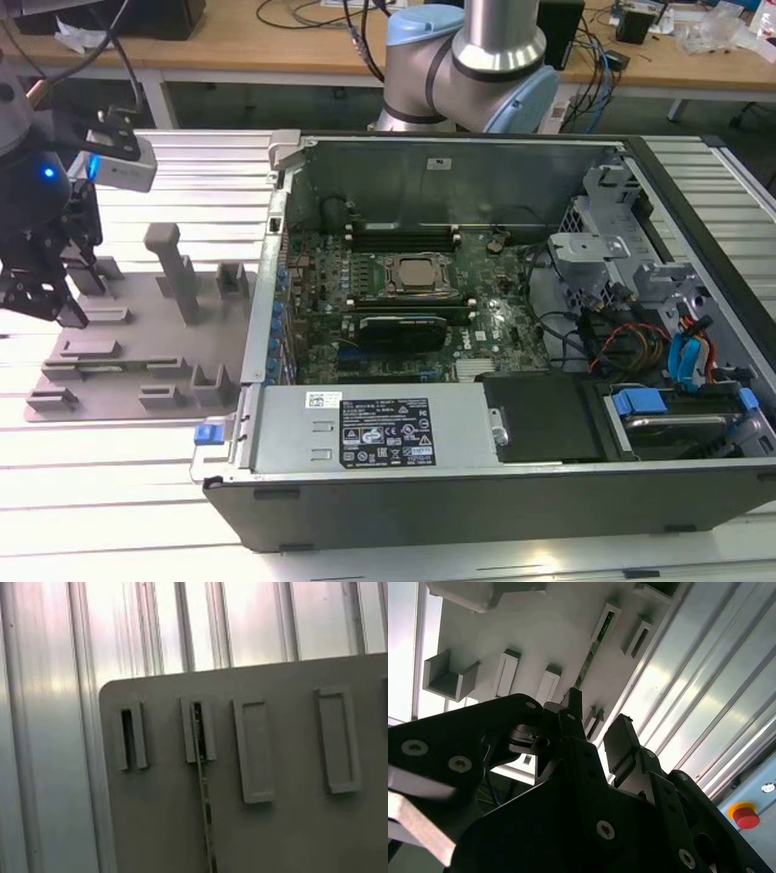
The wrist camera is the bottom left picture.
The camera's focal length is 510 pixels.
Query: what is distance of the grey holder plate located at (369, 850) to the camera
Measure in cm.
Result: approx. 28.2 cm
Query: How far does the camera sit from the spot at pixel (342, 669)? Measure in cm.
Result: approx. 28.5 cm
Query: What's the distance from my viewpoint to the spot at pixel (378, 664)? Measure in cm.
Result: approx. 28.7 cm
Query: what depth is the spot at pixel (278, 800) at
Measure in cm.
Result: approx. 28.0 cm
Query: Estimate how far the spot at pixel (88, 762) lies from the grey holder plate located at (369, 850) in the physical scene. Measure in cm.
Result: approx. 16.6 cm
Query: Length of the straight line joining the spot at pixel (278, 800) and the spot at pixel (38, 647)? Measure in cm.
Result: approx. 16.1 cm
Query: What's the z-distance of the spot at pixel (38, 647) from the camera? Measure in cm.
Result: approx. 28.8 cm
